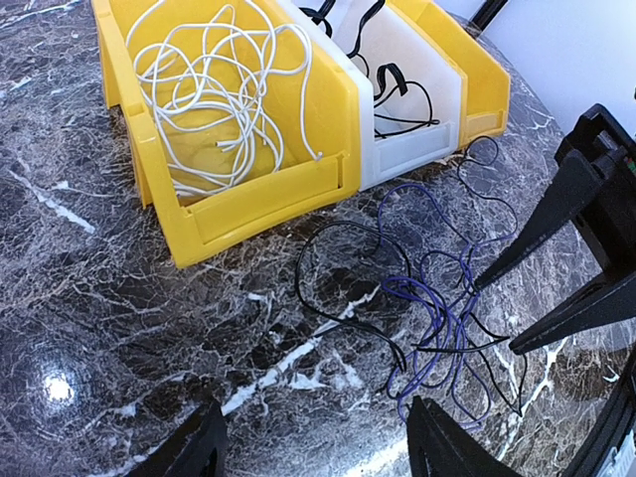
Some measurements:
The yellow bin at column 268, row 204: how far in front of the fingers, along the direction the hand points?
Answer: The yellow bin at column 268, row 204: 104 millimetres.
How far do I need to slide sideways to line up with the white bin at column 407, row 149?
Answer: Estimate: 66 millimetres to the right.
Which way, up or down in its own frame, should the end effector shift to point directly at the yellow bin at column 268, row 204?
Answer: Go up.
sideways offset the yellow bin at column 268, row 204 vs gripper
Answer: Probably 24 millimetres to the left.
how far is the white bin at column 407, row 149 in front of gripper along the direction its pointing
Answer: Around 172 millimetres forward.
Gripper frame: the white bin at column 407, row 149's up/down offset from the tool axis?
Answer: You need 53 millimetres up.
